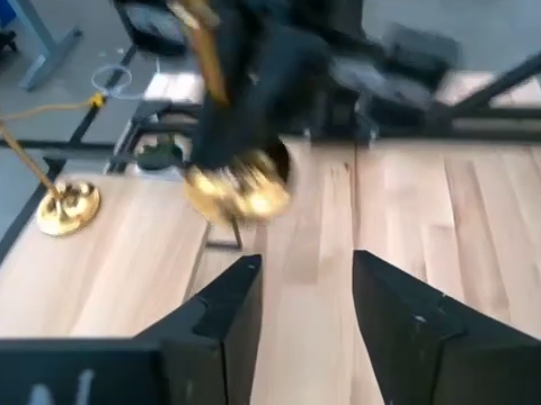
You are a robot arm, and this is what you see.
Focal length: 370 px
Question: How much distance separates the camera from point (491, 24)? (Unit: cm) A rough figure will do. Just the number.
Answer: 229

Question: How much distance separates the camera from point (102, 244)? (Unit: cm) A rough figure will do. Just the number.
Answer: 36

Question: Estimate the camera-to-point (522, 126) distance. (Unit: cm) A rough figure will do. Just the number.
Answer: 59

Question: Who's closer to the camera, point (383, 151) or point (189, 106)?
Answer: point (383, 151)

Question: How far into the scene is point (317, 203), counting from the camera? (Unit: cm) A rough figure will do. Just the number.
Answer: 55

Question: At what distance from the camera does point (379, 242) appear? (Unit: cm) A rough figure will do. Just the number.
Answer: 50

